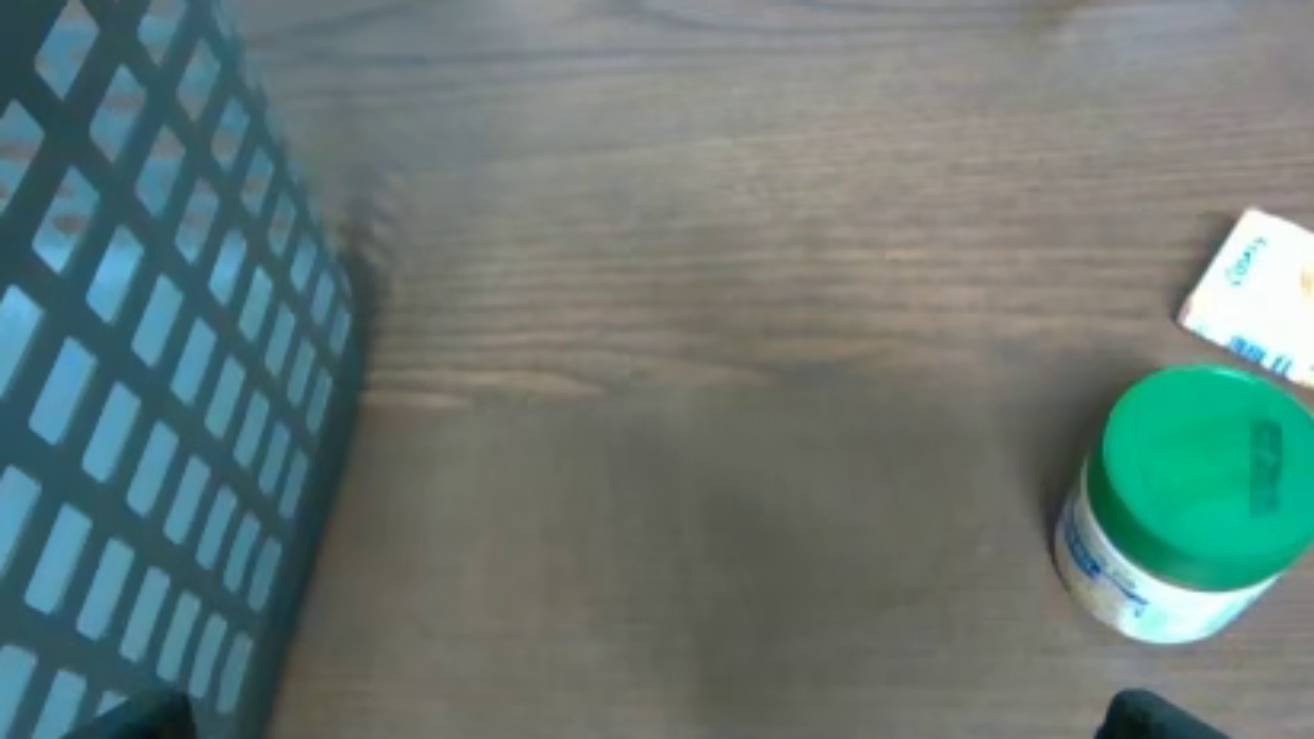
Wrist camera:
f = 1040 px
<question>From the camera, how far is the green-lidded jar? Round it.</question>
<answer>12 inches</answer>
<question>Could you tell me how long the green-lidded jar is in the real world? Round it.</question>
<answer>4 inches</answer>
